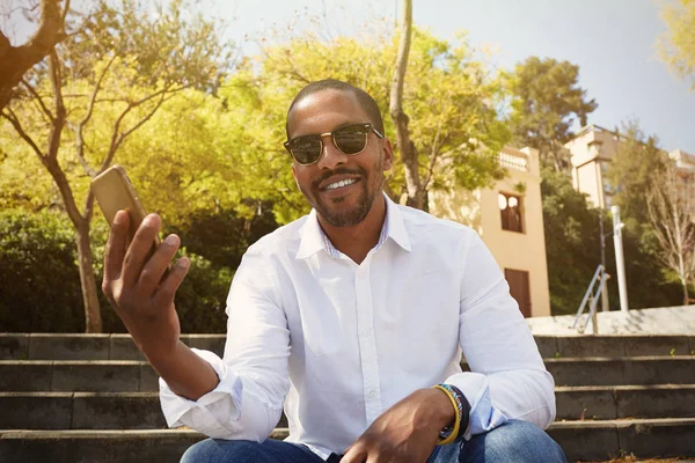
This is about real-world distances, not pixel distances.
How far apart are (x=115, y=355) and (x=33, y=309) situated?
18.7 ft

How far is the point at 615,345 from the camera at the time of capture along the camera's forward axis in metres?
6.77

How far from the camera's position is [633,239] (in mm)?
32375

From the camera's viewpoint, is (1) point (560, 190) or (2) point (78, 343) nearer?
(2) point (78, 343)

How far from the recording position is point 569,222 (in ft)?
101

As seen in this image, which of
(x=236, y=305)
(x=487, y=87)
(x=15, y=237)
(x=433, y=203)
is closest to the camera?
(x=236, y=305)

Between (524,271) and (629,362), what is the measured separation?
18.1m

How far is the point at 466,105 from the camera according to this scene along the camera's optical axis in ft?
49.2

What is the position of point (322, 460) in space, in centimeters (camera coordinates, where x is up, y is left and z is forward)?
(-71, 8, 192)

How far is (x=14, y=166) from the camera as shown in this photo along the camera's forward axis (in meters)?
13.3

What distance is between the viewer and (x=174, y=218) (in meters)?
16.0

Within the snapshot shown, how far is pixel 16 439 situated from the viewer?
375 centimetres

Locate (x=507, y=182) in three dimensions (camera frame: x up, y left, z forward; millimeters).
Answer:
(1814, -5912, 22922)

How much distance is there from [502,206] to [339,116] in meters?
14.7

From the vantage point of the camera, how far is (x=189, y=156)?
51.2ft

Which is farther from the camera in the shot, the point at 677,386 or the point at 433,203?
the point at 433,203

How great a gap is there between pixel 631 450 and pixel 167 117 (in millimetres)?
13263

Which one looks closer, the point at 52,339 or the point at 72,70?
the point at 52,339

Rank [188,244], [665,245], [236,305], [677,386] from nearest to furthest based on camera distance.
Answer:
[236,305] → [677,386] → [188,244] → [665,245]

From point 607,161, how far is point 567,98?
5313 millimetres

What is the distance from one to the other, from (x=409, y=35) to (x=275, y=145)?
7.17 metres

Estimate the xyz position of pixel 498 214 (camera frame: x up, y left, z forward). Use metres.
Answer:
(0.63, -5.64, 23.19)

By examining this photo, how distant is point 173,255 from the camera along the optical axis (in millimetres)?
1227
